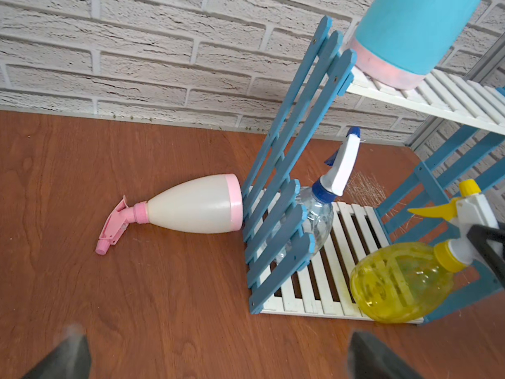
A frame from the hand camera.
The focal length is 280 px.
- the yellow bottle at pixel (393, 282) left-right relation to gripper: right
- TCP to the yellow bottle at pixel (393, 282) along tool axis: 0.199 m
